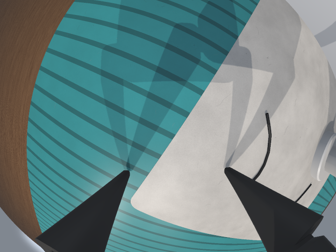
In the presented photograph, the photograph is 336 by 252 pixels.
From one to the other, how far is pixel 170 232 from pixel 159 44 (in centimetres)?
21.5

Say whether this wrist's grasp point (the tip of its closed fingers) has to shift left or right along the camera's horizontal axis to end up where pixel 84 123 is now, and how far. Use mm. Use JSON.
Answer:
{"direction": "left", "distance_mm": 88}

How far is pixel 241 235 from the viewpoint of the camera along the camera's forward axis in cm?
15.5

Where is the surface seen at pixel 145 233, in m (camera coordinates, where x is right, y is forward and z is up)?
(-0.030, 0.145, -0.144)

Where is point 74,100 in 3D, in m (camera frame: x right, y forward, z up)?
(-0.088, 0.109, 0.024)

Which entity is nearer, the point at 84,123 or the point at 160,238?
the point at 84,123

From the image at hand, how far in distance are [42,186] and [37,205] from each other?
0.255 feet

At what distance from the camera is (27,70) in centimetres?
66.4

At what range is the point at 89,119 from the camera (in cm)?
11.3

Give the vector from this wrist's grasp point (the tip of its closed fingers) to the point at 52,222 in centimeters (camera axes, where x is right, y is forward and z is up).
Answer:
(-23.4, 3.0, -14.3)

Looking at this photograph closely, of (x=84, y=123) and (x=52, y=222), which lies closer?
(x=84, y=123)

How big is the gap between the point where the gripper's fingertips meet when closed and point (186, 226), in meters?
0.088

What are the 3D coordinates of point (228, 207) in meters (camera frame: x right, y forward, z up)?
(0.075, 0.137, -0.101)

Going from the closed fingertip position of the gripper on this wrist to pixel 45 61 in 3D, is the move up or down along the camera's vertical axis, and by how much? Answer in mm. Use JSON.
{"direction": "up", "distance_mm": 116}

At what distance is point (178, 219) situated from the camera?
138 mm

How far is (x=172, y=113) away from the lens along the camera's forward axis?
11.3 centimetres

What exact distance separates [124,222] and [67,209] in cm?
9.4

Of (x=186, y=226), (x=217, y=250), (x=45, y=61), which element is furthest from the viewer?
(x=217, y=250)

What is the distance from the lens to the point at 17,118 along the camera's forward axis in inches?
29.33

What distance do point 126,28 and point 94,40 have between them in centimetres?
3.2

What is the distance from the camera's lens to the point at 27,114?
0.742 meters

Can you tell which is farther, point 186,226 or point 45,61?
point 186,226

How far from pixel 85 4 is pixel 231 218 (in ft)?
1.023

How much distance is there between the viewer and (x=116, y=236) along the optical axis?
148 millimetres

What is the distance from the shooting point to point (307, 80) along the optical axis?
4.15 inches

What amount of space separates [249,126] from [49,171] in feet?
0.787

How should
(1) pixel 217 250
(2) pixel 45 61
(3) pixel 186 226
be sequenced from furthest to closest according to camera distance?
(1) pixel 217 250
(3) pixel 186 226
(2) pixel 45 61
